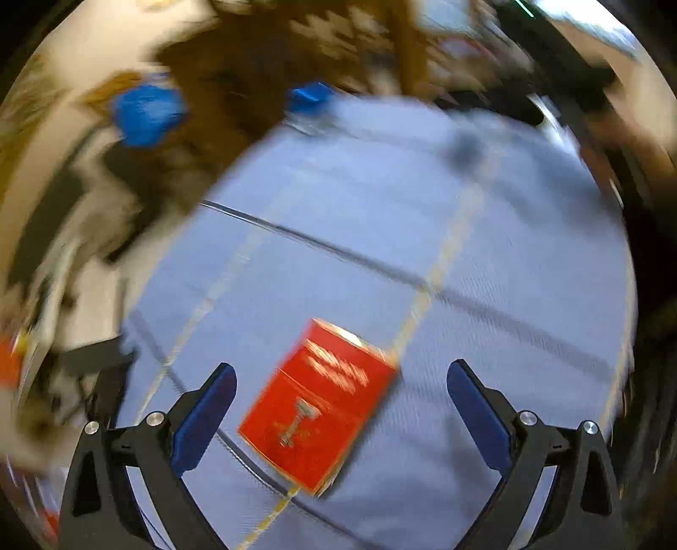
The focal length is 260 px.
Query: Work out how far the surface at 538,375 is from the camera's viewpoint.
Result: I'd say 11.7 centimetres.
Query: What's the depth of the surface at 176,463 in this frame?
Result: I'd estimate 5.2 centimetres.
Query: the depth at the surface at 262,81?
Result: I'd say 52.2 centimetres.
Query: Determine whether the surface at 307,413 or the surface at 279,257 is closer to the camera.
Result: The surface at 307,413 is in front.
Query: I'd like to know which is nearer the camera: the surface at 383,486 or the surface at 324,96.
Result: Should be the surface at 383,486.
